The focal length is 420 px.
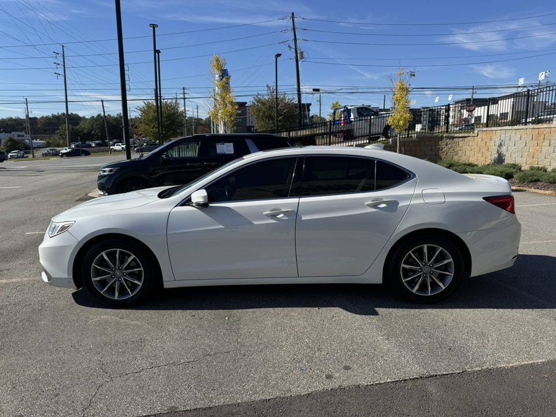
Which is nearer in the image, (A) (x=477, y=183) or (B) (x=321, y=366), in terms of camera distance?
(B) (x=321, y=366)

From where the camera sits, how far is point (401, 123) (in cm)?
1786

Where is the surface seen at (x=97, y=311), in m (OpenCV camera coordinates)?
(-1.79, 1.02, 4.18)

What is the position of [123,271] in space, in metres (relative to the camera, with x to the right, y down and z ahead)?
(-1.52, 0.62, 4.15)

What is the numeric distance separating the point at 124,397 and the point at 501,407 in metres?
2.42

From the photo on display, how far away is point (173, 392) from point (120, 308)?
1637 mm

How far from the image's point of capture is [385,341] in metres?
3.47

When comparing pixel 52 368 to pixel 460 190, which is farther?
pixel 460 190

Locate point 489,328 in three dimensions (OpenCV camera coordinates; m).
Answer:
(1.86, 1.05, 3.70)

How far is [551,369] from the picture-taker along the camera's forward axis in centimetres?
303

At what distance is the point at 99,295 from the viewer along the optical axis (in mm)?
4172

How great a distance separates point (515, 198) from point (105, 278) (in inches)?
409

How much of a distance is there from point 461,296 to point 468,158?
1533 centimetres

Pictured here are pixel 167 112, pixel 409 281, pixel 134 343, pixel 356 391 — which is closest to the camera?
pixel 356 391

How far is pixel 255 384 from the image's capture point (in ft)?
9.60

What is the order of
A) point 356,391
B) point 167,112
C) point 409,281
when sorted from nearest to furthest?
point 356,391, point 409,281, point 167,112

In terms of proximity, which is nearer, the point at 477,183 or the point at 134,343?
the point at 134,343

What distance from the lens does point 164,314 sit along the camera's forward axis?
13.3ft

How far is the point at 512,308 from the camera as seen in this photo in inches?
162

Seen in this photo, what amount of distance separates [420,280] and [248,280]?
1.69 meters

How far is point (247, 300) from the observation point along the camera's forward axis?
4.38 meters

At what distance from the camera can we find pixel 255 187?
4207 millimetres

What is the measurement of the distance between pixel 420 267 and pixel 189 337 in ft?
7.46
